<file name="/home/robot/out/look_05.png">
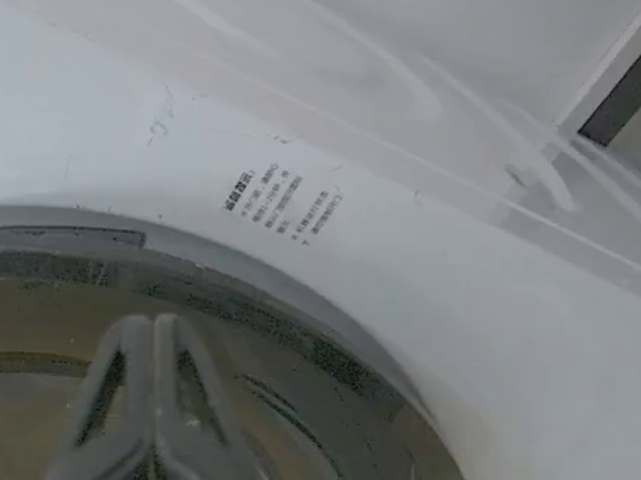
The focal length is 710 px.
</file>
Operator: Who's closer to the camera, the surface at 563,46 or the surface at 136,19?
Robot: It's the surface at 136,19.
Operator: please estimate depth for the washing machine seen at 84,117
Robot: Its depth is about 29.9 centimetres.
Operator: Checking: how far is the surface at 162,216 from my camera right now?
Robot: Roughly 32.9 centimetres.
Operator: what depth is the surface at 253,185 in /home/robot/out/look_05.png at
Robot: Roughly 32.7 centimetres.
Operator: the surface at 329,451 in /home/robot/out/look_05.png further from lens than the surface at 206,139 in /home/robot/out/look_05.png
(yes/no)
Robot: Yes.
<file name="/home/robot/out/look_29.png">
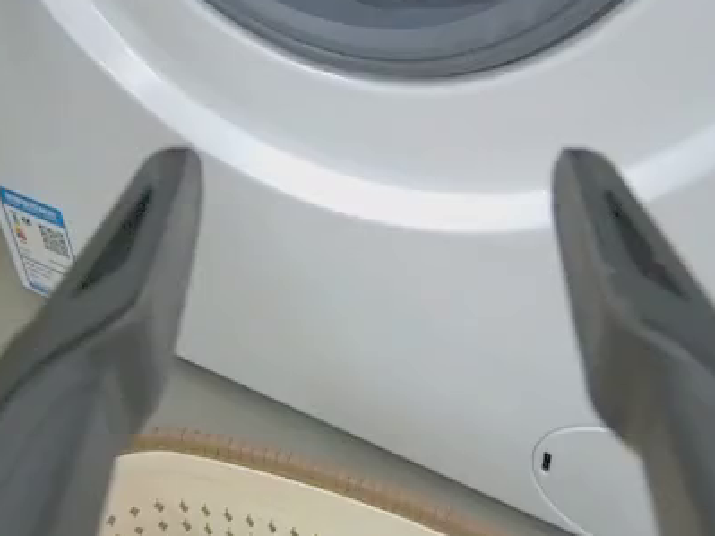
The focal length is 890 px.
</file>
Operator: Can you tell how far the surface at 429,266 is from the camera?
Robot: Roughly 48.3 centimetres from the viewpoint.
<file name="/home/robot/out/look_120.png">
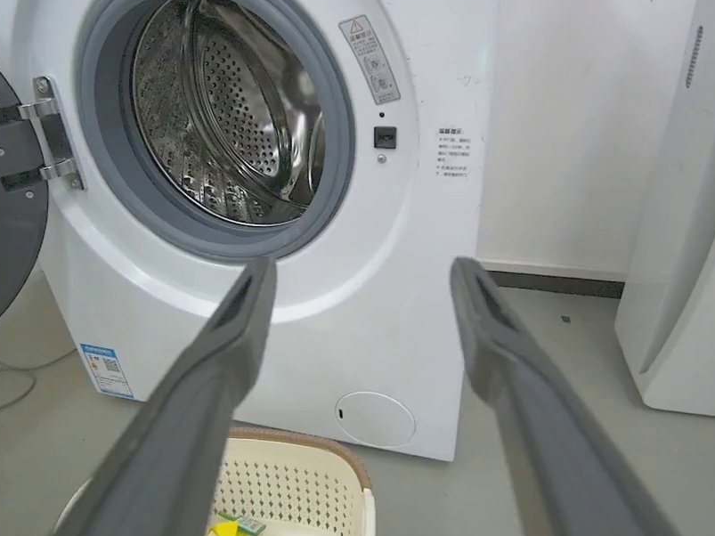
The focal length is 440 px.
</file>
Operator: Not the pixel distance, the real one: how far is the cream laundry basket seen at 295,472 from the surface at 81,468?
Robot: About 37.1 centimetres.
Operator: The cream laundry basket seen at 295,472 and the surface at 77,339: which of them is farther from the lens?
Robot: It would be the surface at 77,339.
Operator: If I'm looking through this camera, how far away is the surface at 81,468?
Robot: About 67.2 centimetres.
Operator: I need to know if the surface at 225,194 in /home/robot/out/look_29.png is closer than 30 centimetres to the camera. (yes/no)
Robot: No.
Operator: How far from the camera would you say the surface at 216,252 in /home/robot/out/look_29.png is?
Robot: Roughly 56.5 centimetres.
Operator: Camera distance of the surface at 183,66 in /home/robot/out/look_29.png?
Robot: 50.6 centimetres, roughly.
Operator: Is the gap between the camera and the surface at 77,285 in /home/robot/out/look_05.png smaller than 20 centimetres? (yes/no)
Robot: No.
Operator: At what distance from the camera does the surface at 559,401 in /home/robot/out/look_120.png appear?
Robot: I'd estimate 7.4 centimetres.
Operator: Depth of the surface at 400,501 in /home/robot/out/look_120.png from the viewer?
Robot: Depth: 61.3 centimetres.
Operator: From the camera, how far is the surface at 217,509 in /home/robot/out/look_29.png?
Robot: Somewhere near 50.0 centimetres.
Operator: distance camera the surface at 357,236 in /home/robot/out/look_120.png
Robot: Looks like 49.6 centimetres.
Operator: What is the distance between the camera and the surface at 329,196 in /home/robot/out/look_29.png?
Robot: It's roughly 49.2 centimetres from the lens.
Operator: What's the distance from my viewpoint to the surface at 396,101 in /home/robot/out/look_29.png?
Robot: About 44.5 centimetres.
